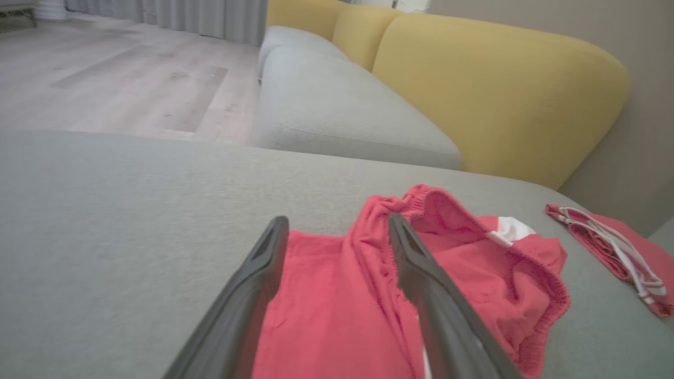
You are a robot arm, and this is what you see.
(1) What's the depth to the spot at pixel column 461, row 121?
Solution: About 32.4 in.
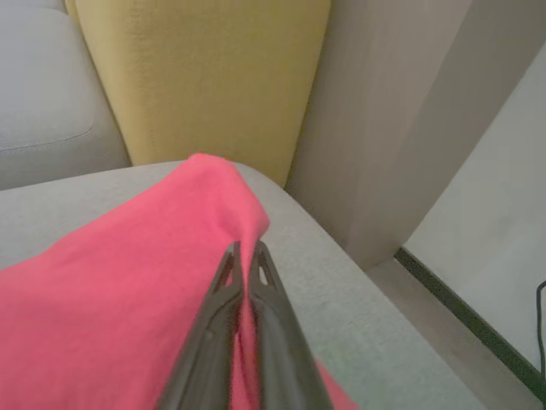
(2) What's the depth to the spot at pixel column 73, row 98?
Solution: About 18.7 in.
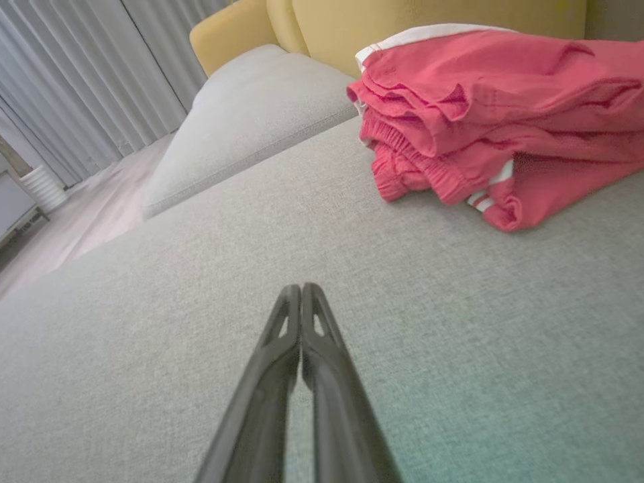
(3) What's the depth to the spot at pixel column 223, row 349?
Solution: About 7.7 in.
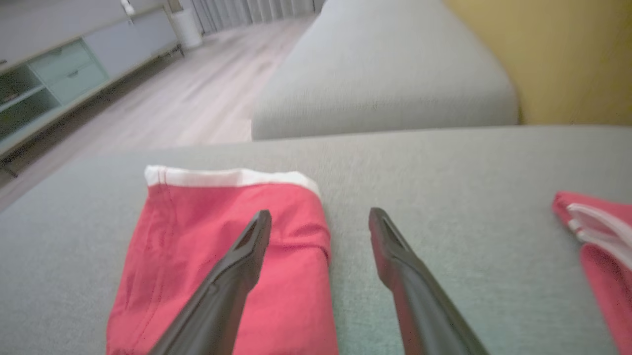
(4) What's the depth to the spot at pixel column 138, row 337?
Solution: About 5.6 in.
